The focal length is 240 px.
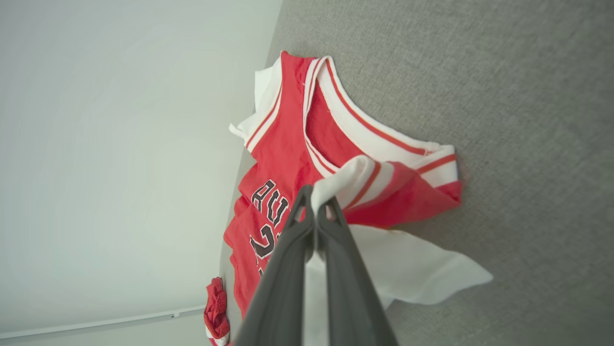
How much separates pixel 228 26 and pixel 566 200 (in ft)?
1.903

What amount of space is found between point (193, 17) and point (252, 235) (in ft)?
1.451

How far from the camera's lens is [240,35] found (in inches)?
20.07

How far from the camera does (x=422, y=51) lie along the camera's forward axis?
0.130 meters

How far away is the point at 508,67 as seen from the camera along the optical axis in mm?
100

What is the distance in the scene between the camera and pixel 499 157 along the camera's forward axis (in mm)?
106

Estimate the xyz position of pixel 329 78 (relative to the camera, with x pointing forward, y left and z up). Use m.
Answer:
(0.196, -0.018, 0.077)

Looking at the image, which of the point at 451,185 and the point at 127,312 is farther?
the point at 127,312

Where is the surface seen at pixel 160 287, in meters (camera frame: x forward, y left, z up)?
(0.802, 0.509, -0.402)

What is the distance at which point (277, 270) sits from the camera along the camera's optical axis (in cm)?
6.4

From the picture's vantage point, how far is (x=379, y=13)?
154mm

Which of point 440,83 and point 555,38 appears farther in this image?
point 440,83

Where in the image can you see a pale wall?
(120, 144)

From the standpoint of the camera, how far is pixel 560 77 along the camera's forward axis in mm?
87

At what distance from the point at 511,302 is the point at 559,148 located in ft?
0.249

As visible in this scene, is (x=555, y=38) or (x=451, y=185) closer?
(x=555, y=38)

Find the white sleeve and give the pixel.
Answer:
[355, 175]

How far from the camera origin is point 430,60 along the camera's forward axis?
12.7 centimetres

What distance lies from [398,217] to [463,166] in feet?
0.136
